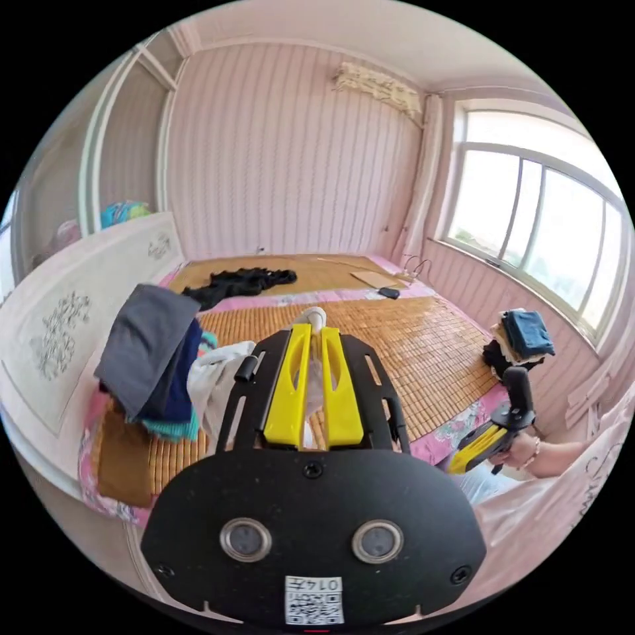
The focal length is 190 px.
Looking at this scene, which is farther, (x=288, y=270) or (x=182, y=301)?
(x=288, y=270)

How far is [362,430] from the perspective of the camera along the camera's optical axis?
0.063 meters

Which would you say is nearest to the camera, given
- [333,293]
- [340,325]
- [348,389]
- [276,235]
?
[348,389]

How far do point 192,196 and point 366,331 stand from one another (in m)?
1.814

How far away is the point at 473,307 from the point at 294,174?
2.230m

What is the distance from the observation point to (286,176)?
4.622 feet

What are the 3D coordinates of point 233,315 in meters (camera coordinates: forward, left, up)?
(0.912, 0.455, 0.045)

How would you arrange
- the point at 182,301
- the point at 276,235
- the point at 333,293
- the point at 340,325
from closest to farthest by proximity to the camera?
1. the point at 182,301
2. the point at 340,325
3. the point at 333,293
4. the point at 276,235

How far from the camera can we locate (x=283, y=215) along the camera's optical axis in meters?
1.643

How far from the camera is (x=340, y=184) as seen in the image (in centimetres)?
161.5

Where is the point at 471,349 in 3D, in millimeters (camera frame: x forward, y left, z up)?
(875, -891, -151)

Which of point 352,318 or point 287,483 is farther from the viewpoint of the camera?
point 352,318

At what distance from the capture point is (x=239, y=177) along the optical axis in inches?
49.68

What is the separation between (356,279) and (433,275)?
4.134 feet

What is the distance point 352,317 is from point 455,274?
5.334 feet

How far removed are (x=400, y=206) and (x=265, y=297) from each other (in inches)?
82.78

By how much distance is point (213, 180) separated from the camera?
3.863 ft

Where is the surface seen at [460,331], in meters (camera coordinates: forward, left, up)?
(1.021, -0.916, -0.047)

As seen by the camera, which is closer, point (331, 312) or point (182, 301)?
point (182, 301)

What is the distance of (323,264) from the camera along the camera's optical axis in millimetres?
1670

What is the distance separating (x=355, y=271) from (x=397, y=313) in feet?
2.244

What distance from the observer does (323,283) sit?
133.4cm

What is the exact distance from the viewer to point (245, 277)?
116.0cm
